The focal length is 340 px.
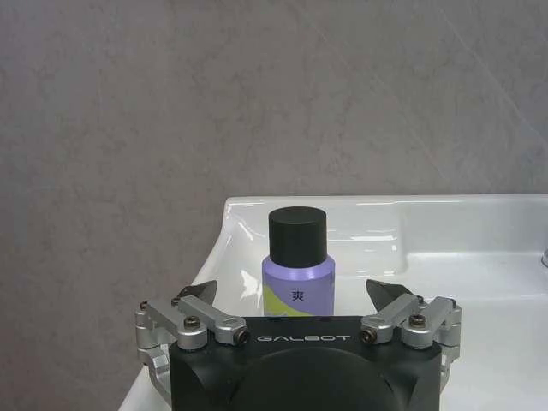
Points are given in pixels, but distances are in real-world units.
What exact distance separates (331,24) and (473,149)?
8.90 inches

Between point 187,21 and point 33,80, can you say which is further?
point 33,80

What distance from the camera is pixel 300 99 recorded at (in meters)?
0.400

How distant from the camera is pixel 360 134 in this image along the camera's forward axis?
40.9cm

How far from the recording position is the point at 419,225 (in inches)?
16.10

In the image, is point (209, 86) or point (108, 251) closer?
point (209, 86)

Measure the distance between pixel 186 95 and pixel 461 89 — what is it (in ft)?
1.066

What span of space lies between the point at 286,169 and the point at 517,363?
30.5 cm

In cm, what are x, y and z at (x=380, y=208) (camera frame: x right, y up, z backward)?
(12.9, 0.3, -41.0)

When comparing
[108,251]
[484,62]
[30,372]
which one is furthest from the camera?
[30,372]

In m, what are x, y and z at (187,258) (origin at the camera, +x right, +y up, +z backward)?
(-0.122, -0.067, -0.472)

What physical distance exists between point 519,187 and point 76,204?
0.579 metres

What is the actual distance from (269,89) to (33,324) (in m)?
0.506

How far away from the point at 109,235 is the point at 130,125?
0.516 ft

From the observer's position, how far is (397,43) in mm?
376

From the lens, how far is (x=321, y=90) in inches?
15.56

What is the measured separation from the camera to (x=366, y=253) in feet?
1.270

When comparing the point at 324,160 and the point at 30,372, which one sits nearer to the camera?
the point at 324,160

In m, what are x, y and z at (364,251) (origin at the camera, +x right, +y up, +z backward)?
(0.103, -0.047, -0.389)

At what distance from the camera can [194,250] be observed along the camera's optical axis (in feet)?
1.534

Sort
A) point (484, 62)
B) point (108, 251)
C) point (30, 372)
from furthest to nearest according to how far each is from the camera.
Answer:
point (30, 372) → point (108, 251) → point (484, 62)

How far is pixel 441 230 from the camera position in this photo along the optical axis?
1.344 feet

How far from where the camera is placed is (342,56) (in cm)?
38.3
